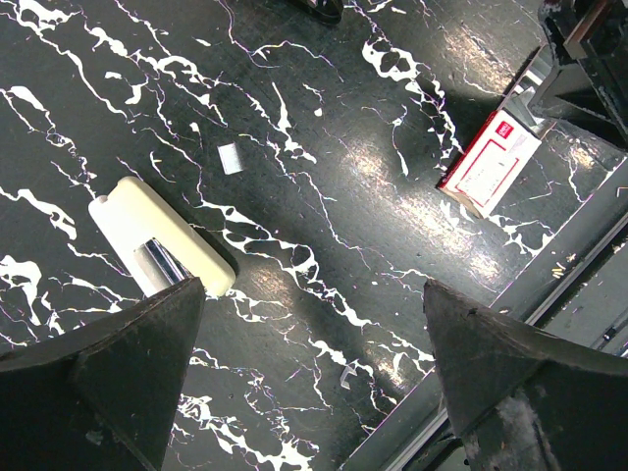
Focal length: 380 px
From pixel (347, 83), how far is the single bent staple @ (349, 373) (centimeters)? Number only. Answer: 21.9
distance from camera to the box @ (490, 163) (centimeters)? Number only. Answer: 27.2
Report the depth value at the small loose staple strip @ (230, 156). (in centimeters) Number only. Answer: 28.0
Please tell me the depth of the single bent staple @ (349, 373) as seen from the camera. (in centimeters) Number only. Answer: 30.0
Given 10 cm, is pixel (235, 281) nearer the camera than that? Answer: no
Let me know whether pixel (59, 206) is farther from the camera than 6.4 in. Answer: yes
